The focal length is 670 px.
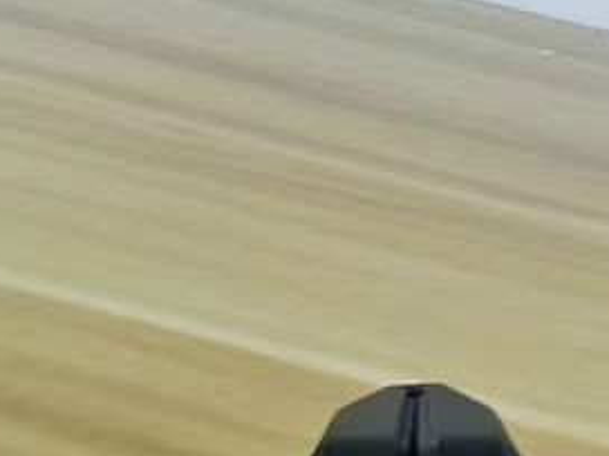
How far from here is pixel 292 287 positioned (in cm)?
18.8

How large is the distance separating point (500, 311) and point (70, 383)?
0.11 m

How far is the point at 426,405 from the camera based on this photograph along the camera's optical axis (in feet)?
0.27

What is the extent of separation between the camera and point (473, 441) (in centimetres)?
7.2

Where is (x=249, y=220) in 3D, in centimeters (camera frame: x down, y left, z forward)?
(-0.2, 1.7, 21.9)

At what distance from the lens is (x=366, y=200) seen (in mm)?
240

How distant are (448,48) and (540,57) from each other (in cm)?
6.8

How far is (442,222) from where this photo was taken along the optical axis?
234 millimetres

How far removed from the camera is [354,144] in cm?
28.2

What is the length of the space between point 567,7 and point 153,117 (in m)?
0.41

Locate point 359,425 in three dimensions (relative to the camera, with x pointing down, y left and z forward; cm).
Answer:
(2.3, -0.6, 7.8)

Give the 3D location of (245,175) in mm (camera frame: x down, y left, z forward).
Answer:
(-18, 20, 246)

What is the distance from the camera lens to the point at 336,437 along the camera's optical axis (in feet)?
0.25

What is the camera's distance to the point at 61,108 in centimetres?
27.5

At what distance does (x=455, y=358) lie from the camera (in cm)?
16.8
